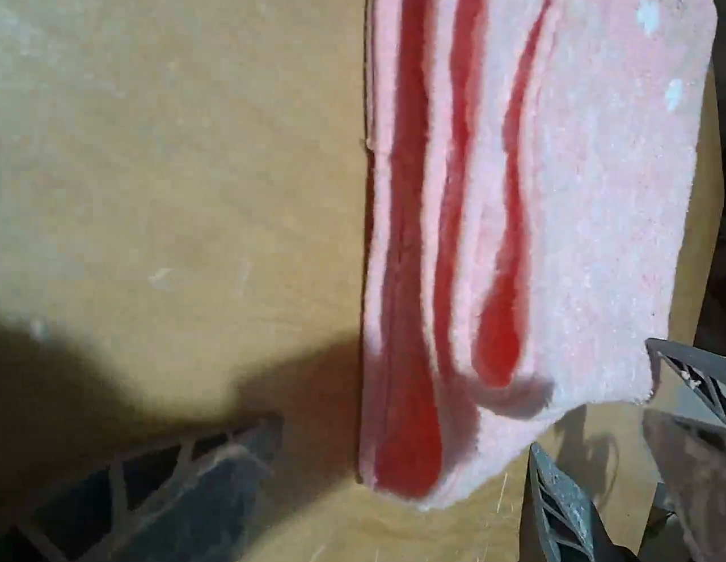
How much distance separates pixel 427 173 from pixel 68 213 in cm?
7.5

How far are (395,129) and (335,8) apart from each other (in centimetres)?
3.0

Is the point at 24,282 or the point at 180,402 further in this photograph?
the point at 180,402

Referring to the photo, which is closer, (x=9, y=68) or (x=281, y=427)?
(x=9, y=68)

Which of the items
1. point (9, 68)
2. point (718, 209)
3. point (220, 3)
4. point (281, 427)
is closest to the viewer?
point (9, 68)

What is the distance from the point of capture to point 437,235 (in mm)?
133

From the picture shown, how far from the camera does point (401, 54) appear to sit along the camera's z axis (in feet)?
0.418

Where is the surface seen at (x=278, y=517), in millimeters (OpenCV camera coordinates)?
(-20, 55, 130)

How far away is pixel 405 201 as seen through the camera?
5.33 inches

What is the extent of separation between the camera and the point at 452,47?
0.414 feet

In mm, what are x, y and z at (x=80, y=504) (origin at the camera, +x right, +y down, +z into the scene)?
(-40, 31, 79)

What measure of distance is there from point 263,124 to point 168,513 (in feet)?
0.232

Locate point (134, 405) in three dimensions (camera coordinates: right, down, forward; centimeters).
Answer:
(-4.0, 2.2, 10.0)

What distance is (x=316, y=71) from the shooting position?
0.385 ft

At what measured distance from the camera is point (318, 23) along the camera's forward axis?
0.377 ft

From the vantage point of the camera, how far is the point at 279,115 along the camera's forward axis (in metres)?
0.113

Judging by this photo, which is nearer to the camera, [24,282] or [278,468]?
[24,282]

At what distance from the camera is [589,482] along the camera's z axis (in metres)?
0.328

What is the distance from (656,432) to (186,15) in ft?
0.386

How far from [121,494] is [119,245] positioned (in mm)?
39

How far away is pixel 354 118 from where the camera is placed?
0.128 metres

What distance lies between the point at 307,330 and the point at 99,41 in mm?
70

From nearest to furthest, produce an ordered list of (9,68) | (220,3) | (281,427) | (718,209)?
(9,68) → (220,3) → (281,427) → (718,209)
